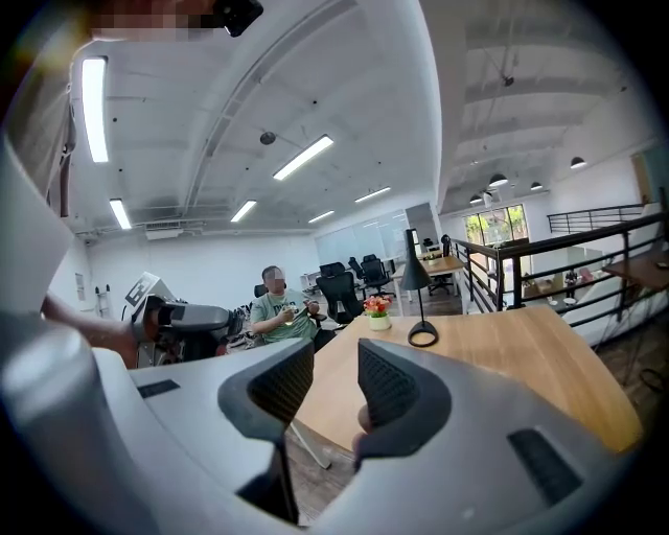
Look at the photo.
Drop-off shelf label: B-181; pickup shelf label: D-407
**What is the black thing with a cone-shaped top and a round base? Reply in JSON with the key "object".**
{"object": "desk lamp"}

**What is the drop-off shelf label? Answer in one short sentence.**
The drop-off shelf label is B-181.

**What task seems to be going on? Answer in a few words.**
Handling a gripper near a table

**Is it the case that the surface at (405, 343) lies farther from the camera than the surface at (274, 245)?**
nope

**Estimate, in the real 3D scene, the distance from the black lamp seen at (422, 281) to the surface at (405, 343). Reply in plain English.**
Best guess: 0.32 m.

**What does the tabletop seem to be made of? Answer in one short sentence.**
The tabletop seems to be made of wood.

